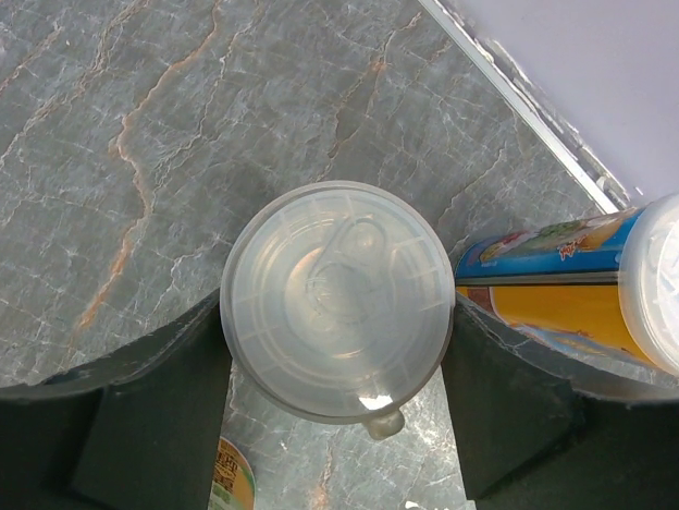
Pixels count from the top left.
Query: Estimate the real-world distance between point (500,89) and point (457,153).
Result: 5.7 cm
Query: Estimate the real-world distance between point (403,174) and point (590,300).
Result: 14.5 cm
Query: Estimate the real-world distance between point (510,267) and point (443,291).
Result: 10.0 cm
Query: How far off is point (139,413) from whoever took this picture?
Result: 7.5 cm
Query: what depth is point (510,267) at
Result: 20.6 cm
